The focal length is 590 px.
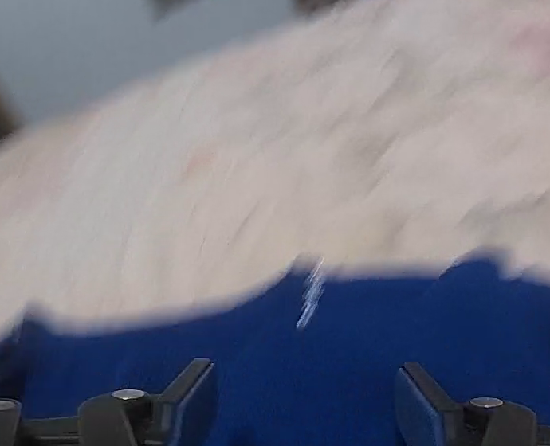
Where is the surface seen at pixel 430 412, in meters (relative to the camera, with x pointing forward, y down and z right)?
(0.105, 0.036, 0.029)

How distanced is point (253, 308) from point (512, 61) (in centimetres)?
20.5

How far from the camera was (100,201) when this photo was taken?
41.9 cm

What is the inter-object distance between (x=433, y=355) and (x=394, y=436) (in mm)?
37

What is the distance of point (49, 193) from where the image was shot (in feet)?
1.581

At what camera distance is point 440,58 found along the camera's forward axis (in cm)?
35.8

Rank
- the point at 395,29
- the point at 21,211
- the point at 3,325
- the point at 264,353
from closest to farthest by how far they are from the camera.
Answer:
the point at 264,353 < the point at 3,325 < the point at 395,29 < the point at 21,211

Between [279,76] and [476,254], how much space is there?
27.1 cm

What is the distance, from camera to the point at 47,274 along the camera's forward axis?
1.232ft

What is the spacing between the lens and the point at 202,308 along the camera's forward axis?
277mm

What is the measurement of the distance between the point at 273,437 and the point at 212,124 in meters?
0.282

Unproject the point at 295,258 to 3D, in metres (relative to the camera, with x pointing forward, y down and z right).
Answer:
(0.274, 0.016, 0.009)

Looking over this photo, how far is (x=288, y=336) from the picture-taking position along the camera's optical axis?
22.9 cm

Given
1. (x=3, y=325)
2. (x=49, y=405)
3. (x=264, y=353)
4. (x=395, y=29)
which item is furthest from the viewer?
(x=395, y=29)

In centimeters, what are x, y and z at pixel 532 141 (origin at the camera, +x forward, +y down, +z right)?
(25.6, -3.8, 11.9)

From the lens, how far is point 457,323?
7.70 inches

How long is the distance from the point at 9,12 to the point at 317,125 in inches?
46.69

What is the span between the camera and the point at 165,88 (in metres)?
0.547

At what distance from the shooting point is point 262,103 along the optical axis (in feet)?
1.381

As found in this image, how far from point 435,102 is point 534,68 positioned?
6.0 cm

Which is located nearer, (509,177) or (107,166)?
(509,177)

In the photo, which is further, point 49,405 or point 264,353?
point 49,405

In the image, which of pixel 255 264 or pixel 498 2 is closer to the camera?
pixel 255 264
